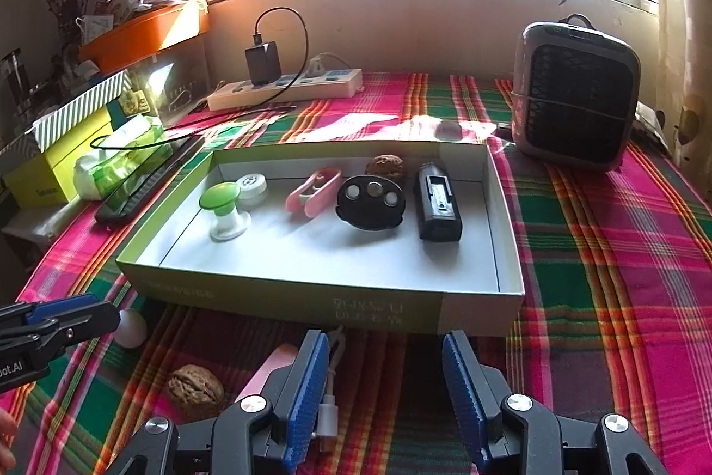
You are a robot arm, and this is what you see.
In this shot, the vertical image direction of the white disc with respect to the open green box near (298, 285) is up.
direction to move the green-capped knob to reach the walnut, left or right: right
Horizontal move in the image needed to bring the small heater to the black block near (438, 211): left.
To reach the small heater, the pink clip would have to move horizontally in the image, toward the right.
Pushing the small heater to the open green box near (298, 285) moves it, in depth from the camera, closer
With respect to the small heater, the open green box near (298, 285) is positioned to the left in the frame.
